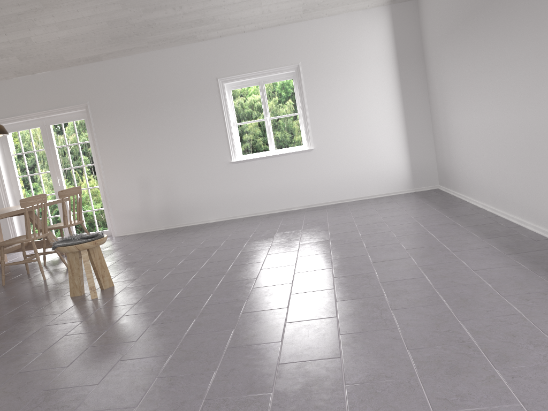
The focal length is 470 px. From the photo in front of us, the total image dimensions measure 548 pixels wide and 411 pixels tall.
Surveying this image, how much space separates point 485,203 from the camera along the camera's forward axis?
4.93 meters

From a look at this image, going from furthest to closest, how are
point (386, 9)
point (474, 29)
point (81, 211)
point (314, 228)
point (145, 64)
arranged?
point (145, 64) → point (386, 9) → point (81, 211) → point (314, 228) → point (474, 29)

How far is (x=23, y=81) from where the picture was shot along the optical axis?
720cm

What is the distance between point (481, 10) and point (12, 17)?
5.71 meters

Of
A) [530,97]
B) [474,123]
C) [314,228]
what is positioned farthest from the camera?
[314,228]

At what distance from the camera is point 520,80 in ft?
12.0

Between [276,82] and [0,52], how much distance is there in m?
3.96

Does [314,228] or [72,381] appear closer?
[72,381]

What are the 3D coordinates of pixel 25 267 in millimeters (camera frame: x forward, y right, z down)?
(6008, -3147, 789)

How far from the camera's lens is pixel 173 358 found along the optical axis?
99.6 inches

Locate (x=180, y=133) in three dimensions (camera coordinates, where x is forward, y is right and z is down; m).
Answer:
(7.09, -1.40, -1.08)

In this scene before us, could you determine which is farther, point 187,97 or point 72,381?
point 187,97

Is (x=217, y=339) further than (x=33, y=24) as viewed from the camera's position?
No

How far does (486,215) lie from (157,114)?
15.6 ft

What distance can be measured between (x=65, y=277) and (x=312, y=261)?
2757mm

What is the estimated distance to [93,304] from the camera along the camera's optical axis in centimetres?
381

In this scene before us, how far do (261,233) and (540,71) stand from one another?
131 inches

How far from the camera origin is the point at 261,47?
22.3 ft

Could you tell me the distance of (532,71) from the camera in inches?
136

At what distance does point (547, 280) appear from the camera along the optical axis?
274 centimetres

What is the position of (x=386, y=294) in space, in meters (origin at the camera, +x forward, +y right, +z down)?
(2.94, 0.70, 0.55)

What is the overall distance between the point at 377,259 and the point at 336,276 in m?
0.45

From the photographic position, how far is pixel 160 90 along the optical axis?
7026 mm
